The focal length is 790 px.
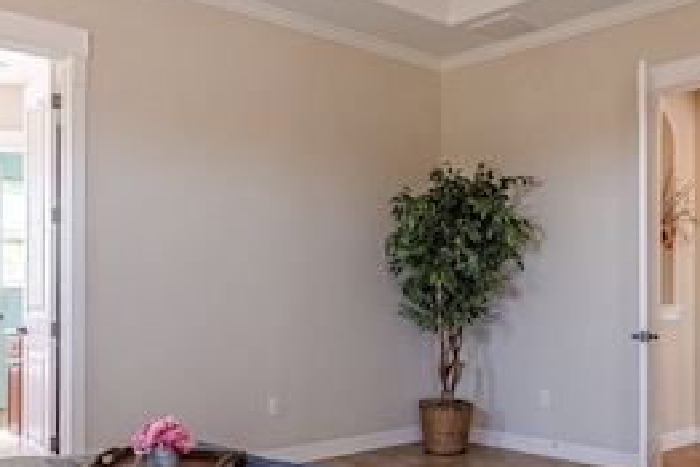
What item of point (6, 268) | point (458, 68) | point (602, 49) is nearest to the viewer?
point (602, 49)

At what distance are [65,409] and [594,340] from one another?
322 cm

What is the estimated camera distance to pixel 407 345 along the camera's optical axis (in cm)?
574

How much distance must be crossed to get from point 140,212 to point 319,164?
1.34 meters

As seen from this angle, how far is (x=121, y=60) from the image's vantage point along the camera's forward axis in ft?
14.6

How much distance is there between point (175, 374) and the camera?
177 inches

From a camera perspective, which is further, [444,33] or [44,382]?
[444,33]

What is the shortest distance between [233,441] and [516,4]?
125 inches

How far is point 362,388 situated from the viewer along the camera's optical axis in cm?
544

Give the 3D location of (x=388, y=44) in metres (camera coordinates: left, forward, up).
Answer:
(-0.28, 5.72, 1.32)

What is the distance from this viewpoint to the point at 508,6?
197 inches

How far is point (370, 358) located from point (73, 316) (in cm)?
213

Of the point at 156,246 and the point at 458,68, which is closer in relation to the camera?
the point at 156,246

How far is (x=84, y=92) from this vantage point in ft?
14.0

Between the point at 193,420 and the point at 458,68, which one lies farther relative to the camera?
the point at 458,68

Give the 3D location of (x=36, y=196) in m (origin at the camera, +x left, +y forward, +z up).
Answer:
(1.75, 4.54, 0.19)

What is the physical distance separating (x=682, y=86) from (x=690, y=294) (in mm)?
1923

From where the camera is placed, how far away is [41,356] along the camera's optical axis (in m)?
4.43

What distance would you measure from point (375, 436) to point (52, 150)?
9.20 feet

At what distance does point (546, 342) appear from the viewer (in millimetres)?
5341

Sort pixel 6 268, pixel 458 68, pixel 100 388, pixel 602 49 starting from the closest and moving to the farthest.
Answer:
pixel 100 388 < pixel 602 49 < pixel 458 68 < pixel 6 268

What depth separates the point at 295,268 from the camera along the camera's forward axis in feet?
16.9

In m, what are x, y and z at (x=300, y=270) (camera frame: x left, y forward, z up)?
(0.32, 5.17, -0.26)
